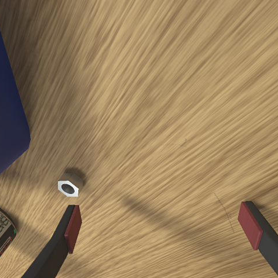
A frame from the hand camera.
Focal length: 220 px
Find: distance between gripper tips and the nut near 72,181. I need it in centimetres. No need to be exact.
7
